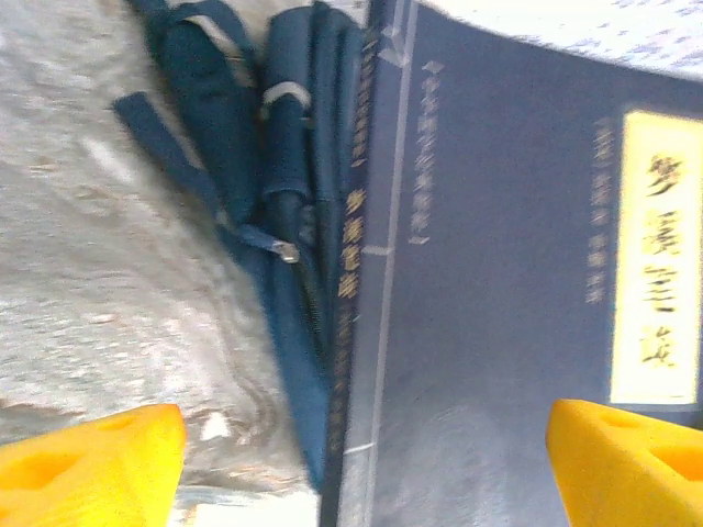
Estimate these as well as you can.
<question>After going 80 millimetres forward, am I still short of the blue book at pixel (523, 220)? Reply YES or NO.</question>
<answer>NO</answer>
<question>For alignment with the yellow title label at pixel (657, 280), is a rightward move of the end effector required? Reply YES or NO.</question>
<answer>YES</answer>
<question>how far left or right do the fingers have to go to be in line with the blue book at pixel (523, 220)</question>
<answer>right 4.7 centimetres</answer>
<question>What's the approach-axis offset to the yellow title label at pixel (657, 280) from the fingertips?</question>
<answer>approx. 5.1 centimetres</answer>
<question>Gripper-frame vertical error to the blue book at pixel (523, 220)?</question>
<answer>up 2.9 centimetres</answer>
